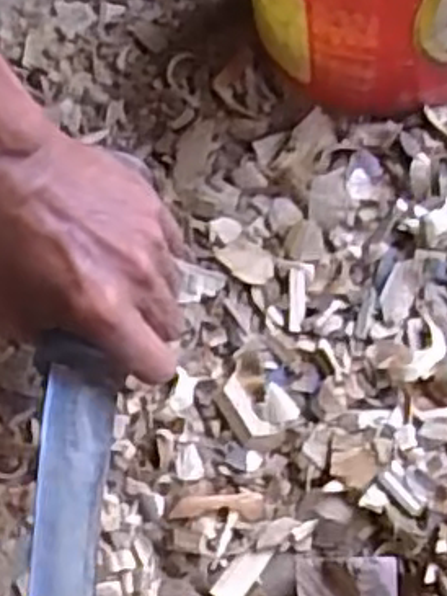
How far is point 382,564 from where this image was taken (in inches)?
15.55

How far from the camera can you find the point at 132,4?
0.571 metres

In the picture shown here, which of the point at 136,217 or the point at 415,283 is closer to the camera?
the point at 136,217

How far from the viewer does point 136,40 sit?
1.833 feet

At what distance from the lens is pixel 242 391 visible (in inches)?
18.04

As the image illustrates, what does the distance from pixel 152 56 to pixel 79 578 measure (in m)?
0.303

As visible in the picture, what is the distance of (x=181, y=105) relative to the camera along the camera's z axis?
53.5 centimetres

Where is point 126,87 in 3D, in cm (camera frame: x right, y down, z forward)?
(-5.2, -11.4, 54.7)

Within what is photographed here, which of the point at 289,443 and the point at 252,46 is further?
the point at 252,46

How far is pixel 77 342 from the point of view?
39.7 cm

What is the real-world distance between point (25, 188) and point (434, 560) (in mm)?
235

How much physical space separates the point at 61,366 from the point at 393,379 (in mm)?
158

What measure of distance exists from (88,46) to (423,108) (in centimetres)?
19.0

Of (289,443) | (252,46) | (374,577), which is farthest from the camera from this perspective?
(252,46)

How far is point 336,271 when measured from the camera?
0.485 metres

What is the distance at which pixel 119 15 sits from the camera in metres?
0.566

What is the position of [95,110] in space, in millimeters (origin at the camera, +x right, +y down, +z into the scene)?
(-68, -100, 541)

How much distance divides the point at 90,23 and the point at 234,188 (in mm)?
136

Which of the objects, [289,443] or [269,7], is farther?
[269,7]

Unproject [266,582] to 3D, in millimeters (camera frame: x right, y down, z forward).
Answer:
(20, 133, 434)

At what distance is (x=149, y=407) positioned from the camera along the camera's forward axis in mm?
469

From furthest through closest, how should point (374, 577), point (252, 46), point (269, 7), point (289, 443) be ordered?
point (252, 46) → point (269, 7) → point (289, 443) → point (374, 577)

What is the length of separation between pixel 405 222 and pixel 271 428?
4.97 inches
